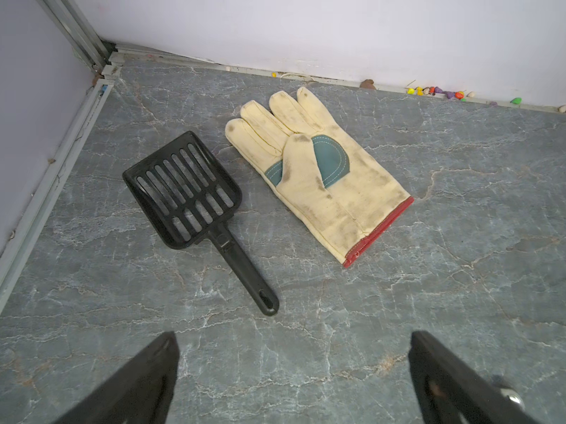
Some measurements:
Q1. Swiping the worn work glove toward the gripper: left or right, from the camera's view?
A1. left

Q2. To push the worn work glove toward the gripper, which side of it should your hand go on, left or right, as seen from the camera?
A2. right

